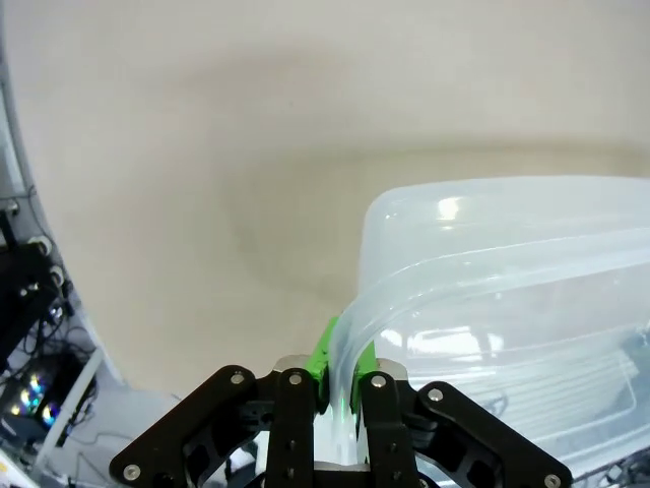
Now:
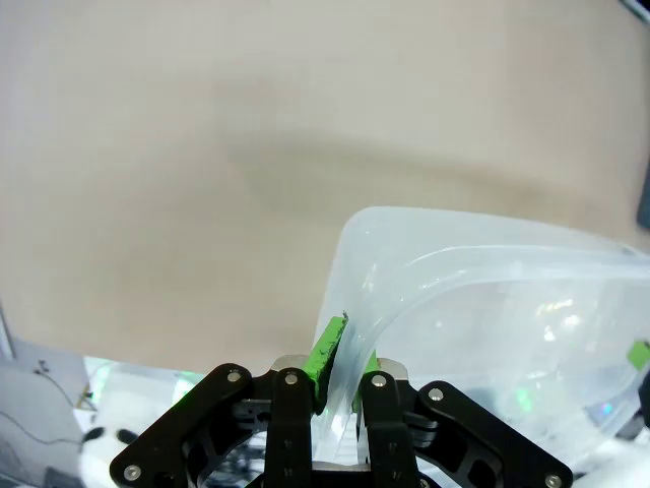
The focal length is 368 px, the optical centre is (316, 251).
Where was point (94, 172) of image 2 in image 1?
[215, 103]
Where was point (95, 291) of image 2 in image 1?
[246, 266]
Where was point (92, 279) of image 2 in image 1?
[239, 251]
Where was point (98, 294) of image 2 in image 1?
[249, 270]
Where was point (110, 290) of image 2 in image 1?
[266, 260]
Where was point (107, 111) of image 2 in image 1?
[215, 18]
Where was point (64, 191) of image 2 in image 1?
[174, 141]
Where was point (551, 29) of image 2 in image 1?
out of view
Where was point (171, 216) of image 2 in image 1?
[339, 140]
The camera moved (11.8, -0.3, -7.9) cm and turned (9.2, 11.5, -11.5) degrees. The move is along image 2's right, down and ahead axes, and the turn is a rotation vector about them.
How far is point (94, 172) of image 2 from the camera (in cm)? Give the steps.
In image 1: (215, 103)
Lens distortion: too large to triangulate
Depth by eye ≈ 30.6 cm
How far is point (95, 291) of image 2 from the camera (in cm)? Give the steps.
In image 1: (246, 266)
Lens distortion: too large to triangulate
Depth by eye ≈ 33.8 cm
